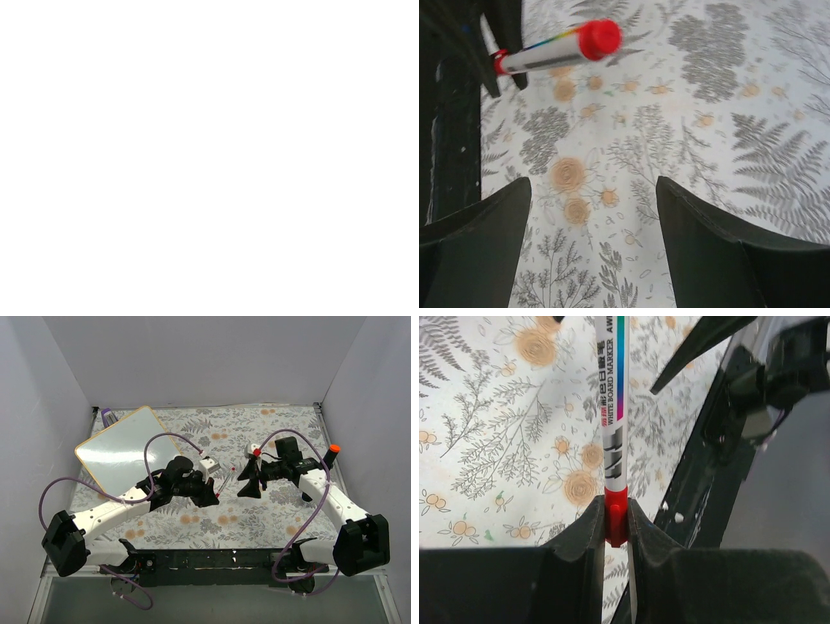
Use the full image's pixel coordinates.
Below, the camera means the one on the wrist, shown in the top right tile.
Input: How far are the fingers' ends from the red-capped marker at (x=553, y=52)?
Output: Around 0.077m to the red-capped marker at (x=553, y=52).
